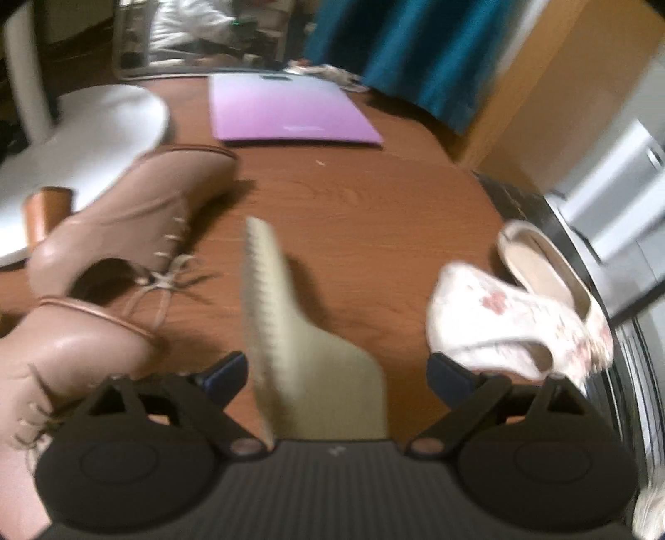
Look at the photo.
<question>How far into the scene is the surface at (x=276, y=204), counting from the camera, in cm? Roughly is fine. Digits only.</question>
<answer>33</answer>
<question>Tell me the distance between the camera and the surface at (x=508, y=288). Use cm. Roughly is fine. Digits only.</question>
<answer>28</answer>
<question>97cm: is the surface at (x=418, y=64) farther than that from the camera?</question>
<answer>no</answer>
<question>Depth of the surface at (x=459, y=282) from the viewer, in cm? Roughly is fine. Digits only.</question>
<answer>28</answer>
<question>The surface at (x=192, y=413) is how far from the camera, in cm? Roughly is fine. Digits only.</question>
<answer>7</answer>
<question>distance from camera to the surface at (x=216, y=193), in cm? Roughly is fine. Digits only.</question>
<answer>29</answer>
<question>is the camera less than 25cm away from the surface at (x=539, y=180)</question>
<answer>no</answer>
